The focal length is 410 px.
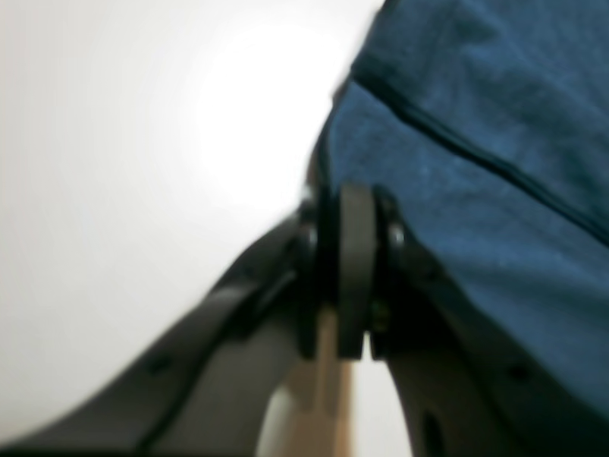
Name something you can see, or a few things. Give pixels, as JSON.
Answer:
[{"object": "T-shirt", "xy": [572, 150]}]

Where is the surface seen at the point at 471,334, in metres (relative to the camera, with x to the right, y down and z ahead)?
(0.028, 0.018, 0.066)

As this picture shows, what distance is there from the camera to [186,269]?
0.138 m

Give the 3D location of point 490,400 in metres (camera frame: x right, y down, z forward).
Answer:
(0.026, 0.024, 0.056)

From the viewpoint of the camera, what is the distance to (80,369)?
129 mm

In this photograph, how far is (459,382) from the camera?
0.209 ft

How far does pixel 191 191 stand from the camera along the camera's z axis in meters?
0.142

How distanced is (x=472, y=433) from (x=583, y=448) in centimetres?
1.7

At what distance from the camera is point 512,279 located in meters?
0.157

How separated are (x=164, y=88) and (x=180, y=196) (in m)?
0.036

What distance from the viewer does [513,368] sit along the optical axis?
60 mm

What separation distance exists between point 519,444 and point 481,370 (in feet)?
0.041

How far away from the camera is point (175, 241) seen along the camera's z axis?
0.139m

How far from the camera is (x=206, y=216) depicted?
0.465 ft
